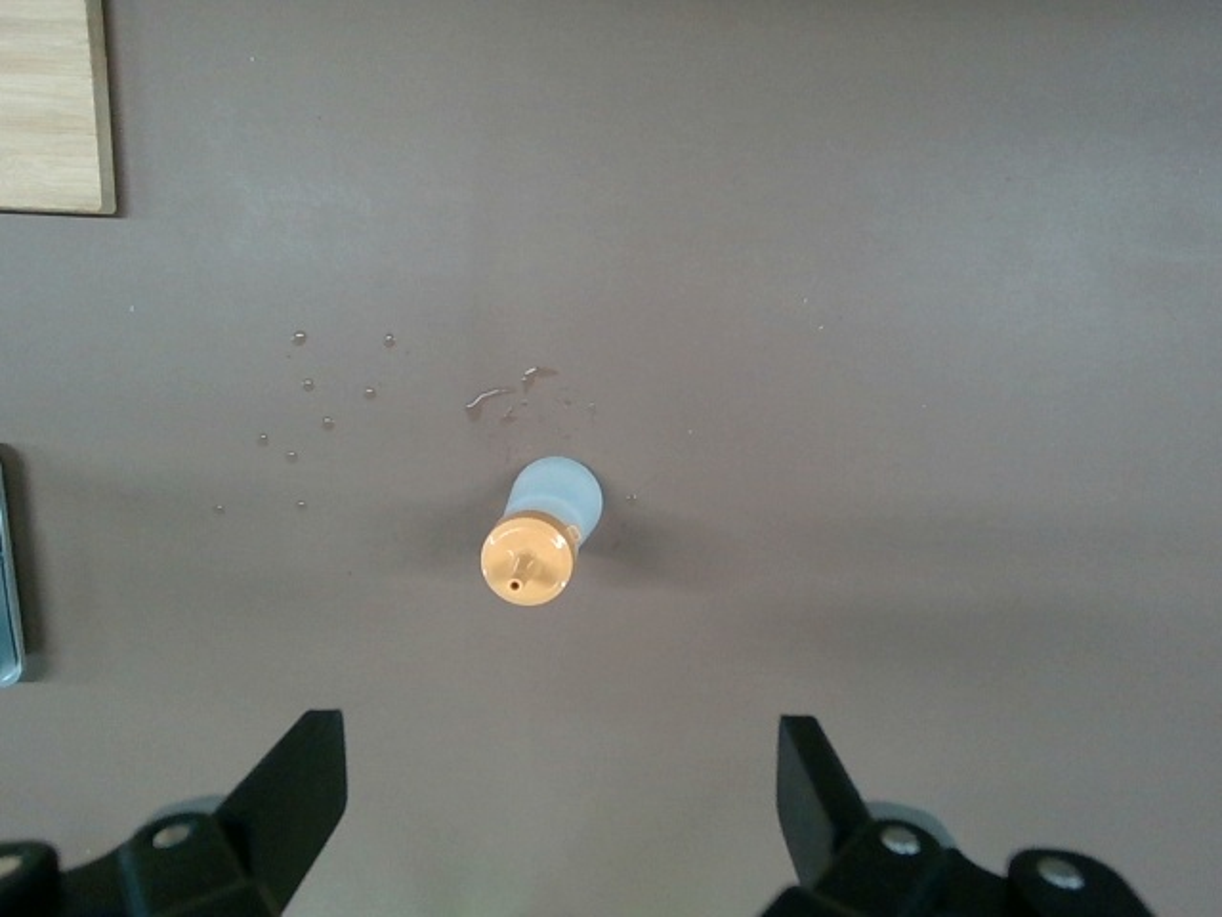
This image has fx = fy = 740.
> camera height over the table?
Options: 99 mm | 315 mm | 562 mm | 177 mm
562 mm
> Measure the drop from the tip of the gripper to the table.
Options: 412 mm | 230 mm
412 mm
